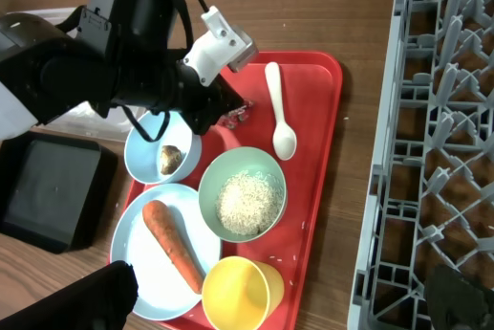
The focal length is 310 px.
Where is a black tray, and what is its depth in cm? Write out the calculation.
Position in the image: (49, 180)
Edges: (27, 241), (66, 138)
Apparent size = √((66 − 27)² + (241 − 138)²) = 110 px
Actual size ≈ 19.2 cm
Distance from the camera = focal length × actual size / apparent size = 310 × 19.2 / 110 = 54.1 cm
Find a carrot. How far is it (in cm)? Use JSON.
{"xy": [155, 211], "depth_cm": 42.7}
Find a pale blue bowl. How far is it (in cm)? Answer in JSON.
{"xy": [142, 151], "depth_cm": 45.9}
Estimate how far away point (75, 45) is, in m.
0.245
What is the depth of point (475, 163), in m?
0.340
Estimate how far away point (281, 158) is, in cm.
42.1
